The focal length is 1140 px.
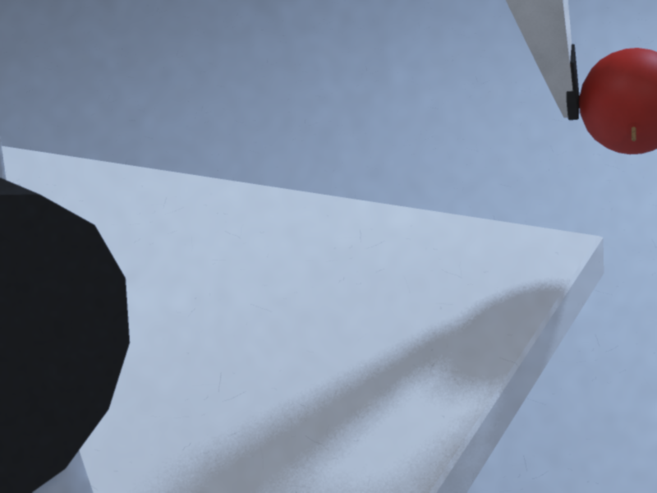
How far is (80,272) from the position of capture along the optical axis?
32.5cm

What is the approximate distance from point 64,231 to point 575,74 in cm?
38.8

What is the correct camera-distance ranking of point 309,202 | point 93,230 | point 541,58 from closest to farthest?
point 93,230 < point 541,58 < point 309,202

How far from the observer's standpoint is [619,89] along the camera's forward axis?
620mm

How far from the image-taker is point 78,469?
0.383 meters

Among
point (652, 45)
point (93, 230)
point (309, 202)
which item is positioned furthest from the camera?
point (652, 45)

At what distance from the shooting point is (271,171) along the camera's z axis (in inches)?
91.11

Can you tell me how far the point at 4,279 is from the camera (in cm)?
30.7

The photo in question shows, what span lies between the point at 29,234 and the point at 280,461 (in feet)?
0.914

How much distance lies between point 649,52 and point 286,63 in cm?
223.0

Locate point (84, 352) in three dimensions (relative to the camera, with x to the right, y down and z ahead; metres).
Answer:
(-0.072, 0.031, 0.334)

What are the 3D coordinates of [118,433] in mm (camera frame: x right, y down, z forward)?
(-110, 98, 596)

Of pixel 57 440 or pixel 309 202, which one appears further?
pixel 309 202

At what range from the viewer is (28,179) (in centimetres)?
88.2

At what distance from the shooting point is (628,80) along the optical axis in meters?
0.619

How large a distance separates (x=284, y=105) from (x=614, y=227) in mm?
923

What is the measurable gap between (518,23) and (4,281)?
0.376 m

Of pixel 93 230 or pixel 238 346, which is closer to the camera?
pixel 93 230

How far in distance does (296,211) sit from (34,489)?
0.456 metres

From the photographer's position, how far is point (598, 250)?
2.266 feet

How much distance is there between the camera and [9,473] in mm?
326

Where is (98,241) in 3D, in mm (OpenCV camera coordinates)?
(-66, -2, 327)
